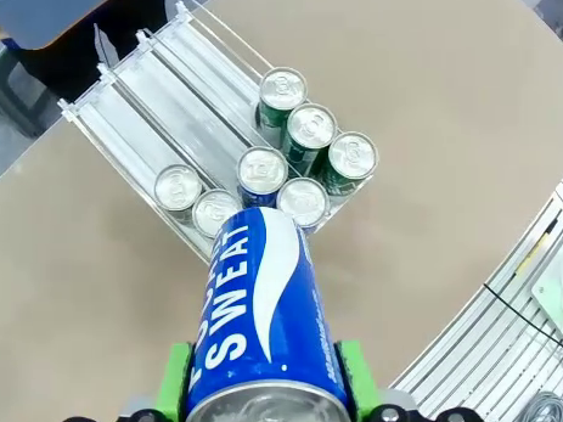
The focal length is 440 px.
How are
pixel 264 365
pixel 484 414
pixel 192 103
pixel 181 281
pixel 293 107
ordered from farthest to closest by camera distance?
1. pixel 484 414
2. pixel 192 103
3. pixel 181 281
4. pixel 293 107
5. pixel 264 365

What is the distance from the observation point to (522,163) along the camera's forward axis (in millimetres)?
615

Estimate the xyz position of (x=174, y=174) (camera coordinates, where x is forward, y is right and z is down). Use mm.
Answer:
(457, -114, -39)

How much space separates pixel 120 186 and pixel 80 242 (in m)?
0.096

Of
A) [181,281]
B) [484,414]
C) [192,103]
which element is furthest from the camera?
[484,414]

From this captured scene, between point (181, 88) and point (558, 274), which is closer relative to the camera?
point (181, 88)

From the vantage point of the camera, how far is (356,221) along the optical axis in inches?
22.95

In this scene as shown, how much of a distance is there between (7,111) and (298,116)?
1292mm

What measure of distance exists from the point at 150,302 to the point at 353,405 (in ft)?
1.568

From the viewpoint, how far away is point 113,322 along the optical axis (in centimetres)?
54.0

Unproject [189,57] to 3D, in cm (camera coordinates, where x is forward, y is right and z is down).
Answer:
(60.9, -13.4, -22.6)

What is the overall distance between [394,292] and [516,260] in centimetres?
32.5

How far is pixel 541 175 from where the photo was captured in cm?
61.4

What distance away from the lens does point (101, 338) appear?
53.5 centimetres

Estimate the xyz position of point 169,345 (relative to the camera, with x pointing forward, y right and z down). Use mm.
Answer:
(539, -145, 175)

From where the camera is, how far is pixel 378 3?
25.71 inches

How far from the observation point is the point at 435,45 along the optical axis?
25.35 inches

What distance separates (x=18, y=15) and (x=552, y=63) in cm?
80.7

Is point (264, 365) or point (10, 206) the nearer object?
point (264, 365)

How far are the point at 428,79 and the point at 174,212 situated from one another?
435mm

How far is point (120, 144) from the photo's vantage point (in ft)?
1.899

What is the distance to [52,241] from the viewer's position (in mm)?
554

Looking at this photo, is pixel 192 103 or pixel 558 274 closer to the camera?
pixel 192 103
